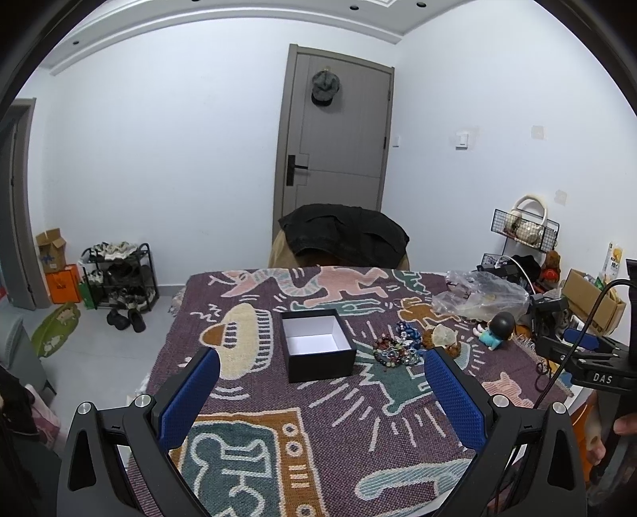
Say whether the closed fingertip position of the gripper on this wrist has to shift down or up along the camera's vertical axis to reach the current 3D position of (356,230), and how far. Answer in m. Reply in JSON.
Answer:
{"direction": "up", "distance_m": 0.209}

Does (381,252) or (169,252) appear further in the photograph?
(169,252)

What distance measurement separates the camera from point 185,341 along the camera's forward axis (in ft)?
1.290

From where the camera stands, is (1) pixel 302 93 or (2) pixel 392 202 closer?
(1) pixel 302 93

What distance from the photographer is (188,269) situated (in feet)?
5.878

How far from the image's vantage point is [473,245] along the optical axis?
1071 millimetres

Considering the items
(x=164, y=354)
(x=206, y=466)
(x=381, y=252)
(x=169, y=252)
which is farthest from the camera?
(x=169, y=252)

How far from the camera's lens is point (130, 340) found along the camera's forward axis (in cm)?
126.8

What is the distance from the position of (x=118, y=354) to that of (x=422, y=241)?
213.9cm

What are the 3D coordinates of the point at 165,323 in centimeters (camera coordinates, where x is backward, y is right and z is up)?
(-151.0, -113.1, -34.1)

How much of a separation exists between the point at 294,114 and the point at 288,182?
529 millimetres

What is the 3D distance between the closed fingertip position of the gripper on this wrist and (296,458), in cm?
21.5

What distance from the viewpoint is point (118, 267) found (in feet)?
4.656

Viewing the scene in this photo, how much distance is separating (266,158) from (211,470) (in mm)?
1797

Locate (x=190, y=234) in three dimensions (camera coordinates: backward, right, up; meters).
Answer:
(-1.680, -1.003, 0.329)

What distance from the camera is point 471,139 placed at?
959mm

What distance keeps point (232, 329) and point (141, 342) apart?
1.371m

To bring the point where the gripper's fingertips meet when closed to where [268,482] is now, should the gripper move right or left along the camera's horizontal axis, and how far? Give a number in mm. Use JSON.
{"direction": "left", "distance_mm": 60}

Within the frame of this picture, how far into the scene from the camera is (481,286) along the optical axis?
0.593 metres

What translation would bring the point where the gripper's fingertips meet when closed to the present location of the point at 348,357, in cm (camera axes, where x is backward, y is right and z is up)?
(-22.5, 4.1, -8.7)

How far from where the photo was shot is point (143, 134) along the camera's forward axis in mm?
1231

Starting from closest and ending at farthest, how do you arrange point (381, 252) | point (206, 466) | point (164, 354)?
point (206, 466), point (164, 354), point (381, 252)

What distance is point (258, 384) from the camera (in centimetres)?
34.2

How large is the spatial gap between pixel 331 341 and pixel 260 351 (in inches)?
5.23

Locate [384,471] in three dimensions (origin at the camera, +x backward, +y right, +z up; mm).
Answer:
(-222, 77, -238)

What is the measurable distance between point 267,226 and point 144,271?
1064mm

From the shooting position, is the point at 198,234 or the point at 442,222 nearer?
the point at 442,222
